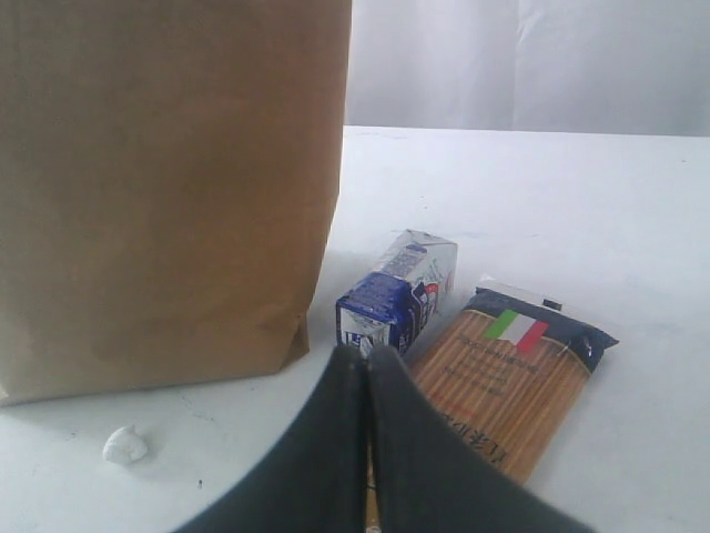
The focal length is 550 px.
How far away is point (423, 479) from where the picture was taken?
0.07 meters

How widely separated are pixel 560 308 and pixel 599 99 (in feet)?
1.40

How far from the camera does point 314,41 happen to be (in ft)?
0.84

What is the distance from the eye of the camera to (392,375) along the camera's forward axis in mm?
99

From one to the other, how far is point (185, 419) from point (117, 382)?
5.1 cm

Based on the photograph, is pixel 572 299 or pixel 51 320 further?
pixel 572 299

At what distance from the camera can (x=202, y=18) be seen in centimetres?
23.8

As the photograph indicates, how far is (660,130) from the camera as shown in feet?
2.25

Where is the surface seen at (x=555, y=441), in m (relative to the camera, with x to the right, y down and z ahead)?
(0.111, 0.109, 0.303)

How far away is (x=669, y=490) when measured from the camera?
276 millimetres

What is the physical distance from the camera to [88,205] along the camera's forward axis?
0.28m

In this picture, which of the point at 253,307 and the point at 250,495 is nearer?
the point at 250,495

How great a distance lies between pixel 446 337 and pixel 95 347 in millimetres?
214

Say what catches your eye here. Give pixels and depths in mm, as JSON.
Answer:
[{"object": "small blue-white carton", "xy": [398, 300], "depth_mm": 342}, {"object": "long spaghetti pack", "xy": [505, 389], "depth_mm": 306}]

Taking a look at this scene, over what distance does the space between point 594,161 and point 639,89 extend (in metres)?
0.16

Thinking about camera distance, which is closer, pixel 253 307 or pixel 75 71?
pixel 75 71

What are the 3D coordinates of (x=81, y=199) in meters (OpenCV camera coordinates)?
(-0.136, -0.022, 0.275)

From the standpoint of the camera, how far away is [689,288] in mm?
405
